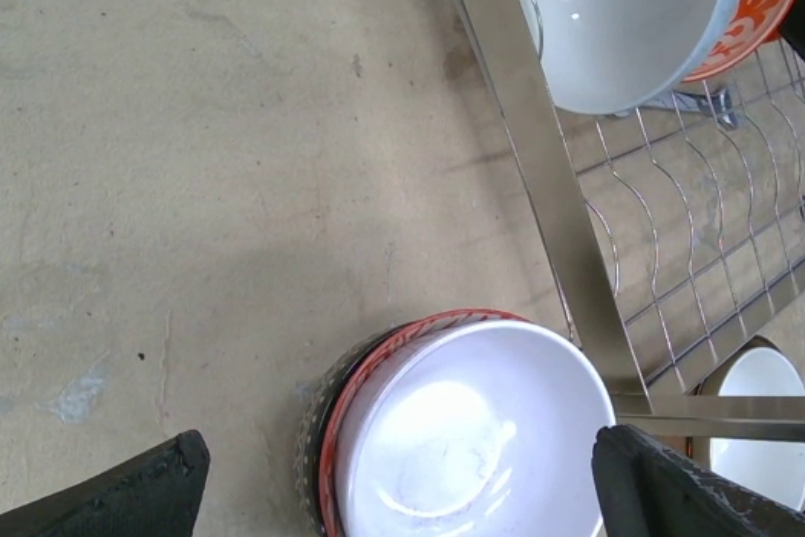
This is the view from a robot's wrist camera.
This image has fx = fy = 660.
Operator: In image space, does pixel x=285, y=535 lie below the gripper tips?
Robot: yes
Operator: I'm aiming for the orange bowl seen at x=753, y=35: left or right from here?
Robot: right
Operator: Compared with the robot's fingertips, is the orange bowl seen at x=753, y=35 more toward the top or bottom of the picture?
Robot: top
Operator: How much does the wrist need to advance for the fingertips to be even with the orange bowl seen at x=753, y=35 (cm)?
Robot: 24.4 cm
